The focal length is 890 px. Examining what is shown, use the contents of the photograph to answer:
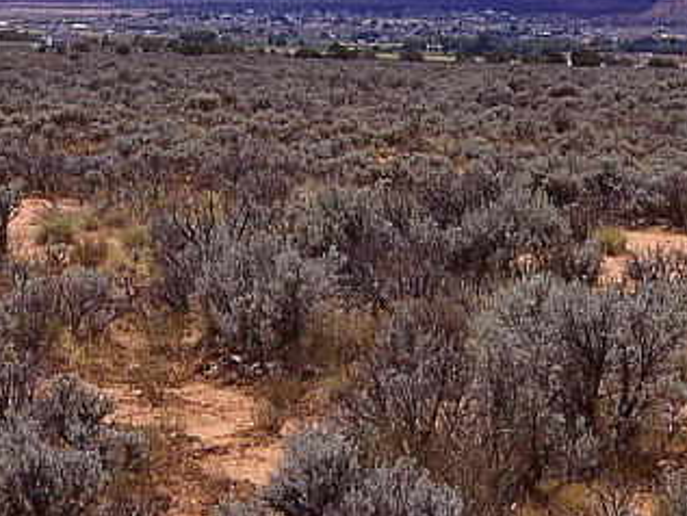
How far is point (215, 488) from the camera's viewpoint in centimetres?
566

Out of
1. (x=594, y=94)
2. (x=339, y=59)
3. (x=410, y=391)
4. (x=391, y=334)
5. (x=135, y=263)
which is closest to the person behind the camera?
(x=410, y=391)

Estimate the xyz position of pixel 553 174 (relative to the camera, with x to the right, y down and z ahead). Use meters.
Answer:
(3.14, -1.24, 12.95)

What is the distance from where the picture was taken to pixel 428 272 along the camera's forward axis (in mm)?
7873

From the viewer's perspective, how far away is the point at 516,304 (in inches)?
247

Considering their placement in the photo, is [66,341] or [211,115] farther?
[211,115]

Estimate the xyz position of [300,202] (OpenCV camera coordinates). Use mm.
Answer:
(-482, -695, 11196)

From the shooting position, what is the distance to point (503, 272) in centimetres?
886

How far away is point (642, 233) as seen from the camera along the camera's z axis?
39.6 ft

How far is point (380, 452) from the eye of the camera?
203 inches

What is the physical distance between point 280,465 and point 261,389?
2.44 meters

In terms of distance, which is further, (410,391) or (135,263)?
(135,263)

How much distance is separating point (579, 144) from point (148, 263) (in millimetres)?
10134

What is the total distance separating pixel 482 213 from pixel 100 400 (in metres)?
4.45

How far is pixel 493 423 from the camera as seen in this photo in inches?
213

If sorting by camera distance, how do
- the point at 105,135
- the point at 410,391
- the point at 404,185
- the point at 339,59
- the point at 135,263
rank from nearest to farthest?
the point at 410,391, the point at 135,263, the point at 404,185, the point at 105,135, the point at 339,59

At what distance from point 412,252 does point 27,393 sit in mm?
3848

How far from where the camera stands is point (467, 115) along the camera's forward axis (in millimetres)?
21677

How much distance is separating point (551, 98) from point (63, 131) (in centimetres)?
1437

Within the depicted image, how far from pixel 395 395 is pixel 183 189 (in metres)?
9.32

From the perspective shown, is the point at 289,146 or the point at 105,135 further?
the point at 105,135

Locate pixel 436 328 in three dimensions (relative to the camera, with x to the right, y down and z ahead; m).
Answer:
(0.70, 0.51, 6.59)

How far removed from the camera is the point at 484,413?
216 inches
